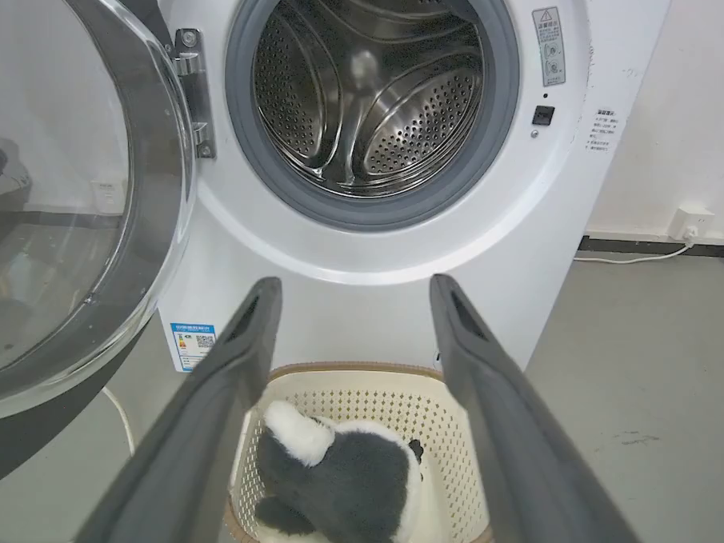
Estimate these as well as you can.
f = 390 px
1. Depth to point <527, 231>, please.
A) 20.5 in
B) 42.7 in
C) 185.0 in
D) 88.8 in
A
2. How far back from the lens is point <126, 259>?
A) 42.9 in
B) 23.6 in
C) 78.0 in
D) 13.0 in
D
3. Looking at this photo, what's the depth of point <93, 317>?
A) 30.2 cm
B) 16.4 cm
A
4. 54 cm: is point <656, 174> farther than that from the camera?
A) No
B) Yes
B
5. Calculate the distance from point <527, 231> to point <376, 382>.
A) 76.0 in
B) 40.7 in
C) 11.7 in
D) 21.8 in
C
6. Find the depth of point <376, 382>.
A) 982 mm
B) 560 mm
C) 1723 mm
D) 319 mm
B
